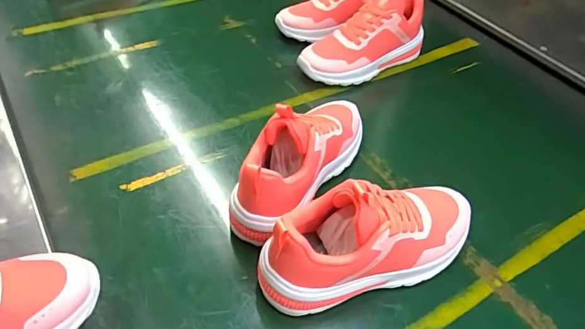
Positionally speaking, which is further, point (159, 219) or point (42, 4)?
point (42, 4)

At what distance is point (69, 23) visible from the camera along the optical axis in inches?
28.85

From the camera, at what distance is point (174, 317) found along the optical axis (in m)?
0.411

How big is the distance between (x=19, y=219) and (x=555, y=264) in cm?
65.0

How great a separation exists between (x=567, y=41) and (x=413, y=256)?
57.3cm

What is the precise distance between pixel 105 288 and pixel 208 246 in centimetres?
10.8

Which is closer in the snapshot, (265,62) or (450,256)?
(450,256)

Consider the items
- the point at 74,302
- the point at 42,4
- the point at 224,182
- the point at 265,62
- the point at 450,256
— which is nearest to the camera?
the point at 74,302

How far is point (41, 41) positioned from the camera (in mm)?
709

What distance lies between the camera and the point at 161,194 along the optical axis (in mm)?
511

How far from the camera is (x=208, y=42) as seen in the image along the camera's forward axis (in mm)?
730

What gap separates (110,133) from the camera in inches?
22.65

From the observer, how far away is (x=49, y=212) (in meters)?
0.479

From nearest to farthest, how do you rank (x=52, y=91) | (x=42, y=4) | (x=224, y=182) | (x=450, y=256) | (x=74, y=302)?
(x=74, y=302) → (x=450, y=256) → (x=224, y=182) → (x=52, y=91) → (x=42, y=4)

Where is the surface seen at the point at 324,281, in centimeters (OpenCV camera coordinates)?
(2.9, 10.6, 39.3)

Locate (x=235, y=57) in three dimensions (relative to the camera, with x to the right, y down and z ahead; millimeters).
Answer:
(-94, -175, 713)

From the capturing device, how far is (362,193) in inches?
14.29

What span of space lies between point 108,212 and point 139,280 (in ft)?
0.332

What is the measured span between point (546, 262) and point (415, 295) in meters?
0.160

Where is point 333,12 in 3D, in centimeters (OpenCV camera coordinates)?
(6.9, -25.3, 72.3)

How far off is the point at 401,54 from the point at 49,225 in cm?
55.0

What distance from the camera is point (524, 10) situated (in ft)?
2.634

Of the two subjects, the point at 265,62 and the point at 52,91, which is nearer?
the point at 52,91
